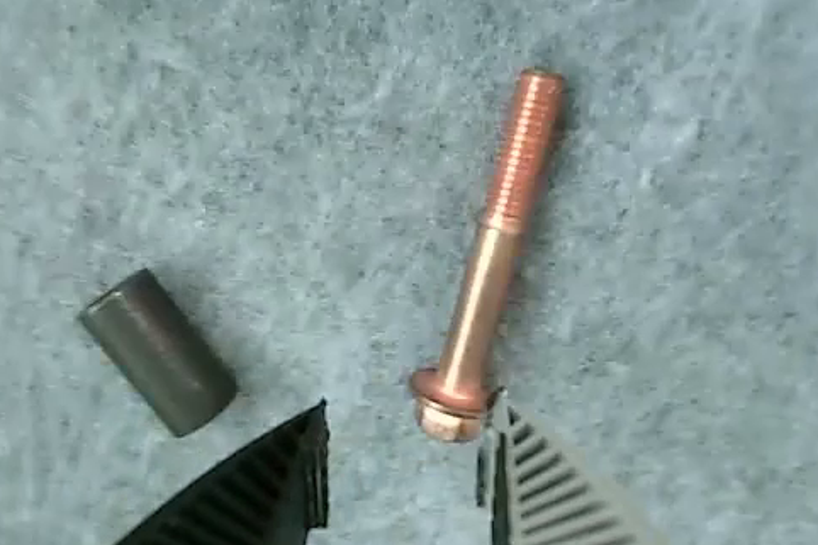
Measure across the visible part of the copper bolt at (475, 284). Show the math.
True span ≈ 7.7 cm
Endpoints: (437, 437), (529, 70)
Span in the image = √((529 − 437)² + (437 − 70)²) = 378 px
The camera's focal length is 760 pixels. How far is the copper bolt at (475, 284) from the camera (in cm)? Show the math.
Depth = focal length × true span ÷ span in the image = 760 × 7.7 ÷ 378 = 15.5 cm
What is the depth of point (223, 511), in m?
0.103
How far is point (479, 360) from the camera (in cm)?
16.0
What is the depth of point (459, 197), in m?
0.157
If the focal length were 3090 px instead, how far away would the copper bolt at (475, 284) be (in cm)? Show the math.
Depth = focal length × true span ÷ span in the image = 3090 × 7.7 ÷ 378 = 62.9 cm
